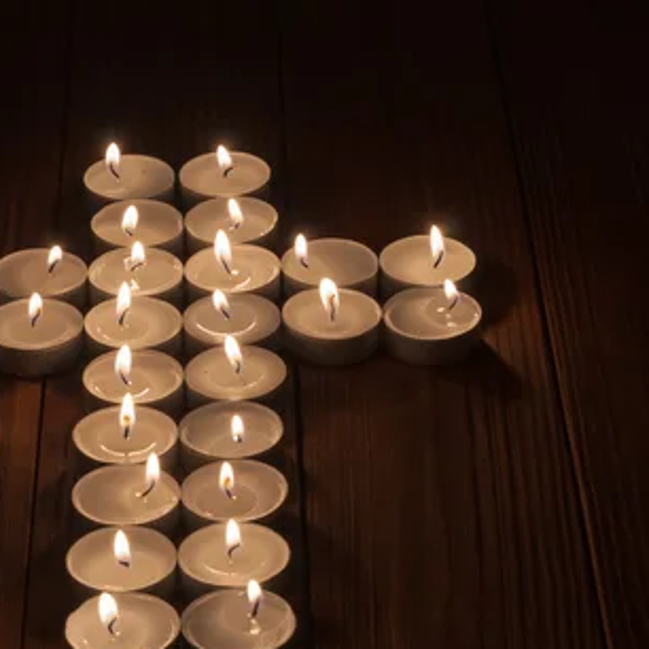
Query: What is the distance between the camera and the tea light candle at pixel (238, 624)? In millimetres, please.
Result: Depth: 811 millimetres.
